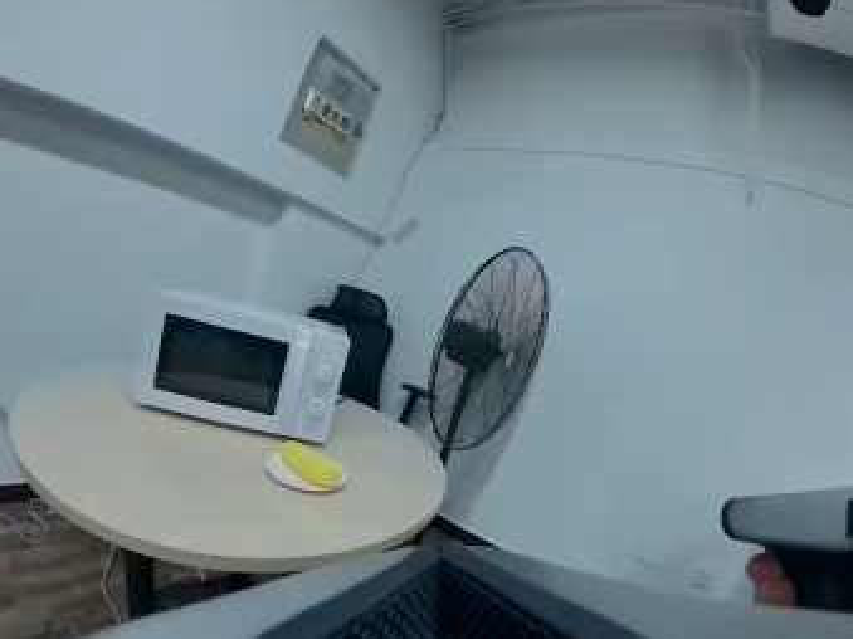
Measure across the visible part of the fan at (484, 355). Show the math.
Real size ≈ 37.9 cm
Edge pixels: (440, 329), (528, 380)
Size in pixels = √((528 - 440)² + (380 - 329)²) = 102 px
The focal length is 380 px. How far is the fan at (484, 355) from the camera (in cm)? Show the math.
Depth = focal length · real size / size in pixels = 380 · 37.9 / 102 = 141.2 cm
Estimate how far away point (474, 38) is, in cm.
199.5
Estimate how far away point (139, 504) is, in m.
0.442
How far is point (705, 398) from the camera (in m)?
1.389
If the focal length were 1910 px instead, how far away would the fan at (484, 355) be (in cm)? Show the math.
Depth = focal length · real size / size in pixels = 1910 · 37.9 / 102 = 709.7 cm
